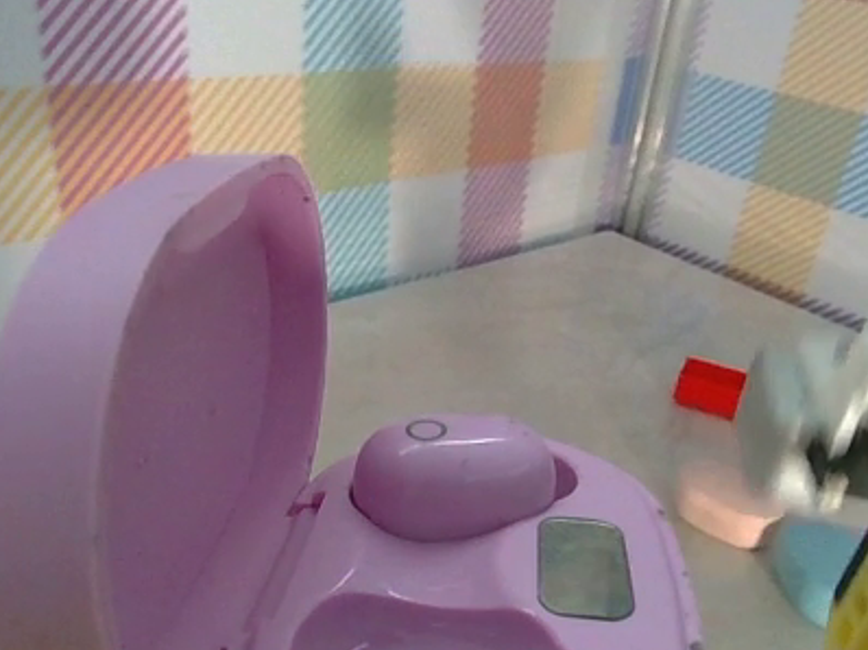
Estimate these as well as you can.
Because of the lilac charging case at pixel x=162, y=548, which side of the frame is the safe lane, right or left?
right
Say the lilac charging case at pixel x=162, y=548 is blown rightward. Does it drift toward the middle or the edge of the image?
the middle
